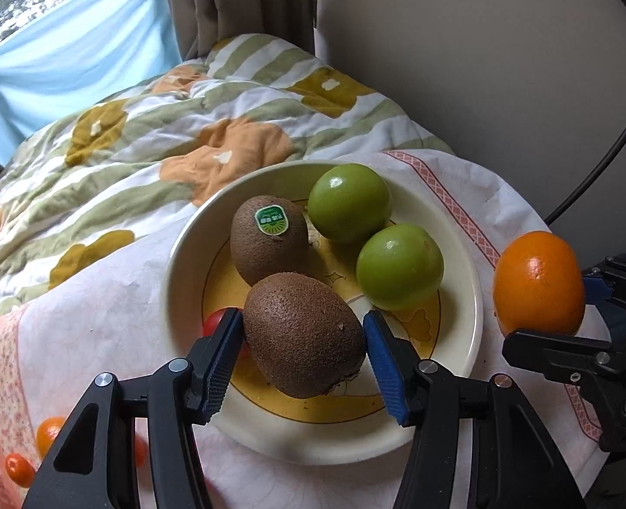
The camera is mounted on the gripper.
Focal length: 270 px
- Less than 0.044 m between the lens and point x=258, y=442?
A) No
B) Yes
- A
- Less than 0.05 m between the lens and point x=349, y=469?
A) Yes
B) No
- B
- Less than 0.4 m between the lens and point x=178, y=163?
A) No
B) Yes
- A
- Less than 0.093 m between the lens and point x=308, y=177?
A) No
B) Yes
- A
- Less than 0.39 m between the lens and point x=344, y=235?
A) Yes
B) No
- A
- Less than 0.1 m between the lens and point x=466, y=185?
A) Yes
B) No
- B
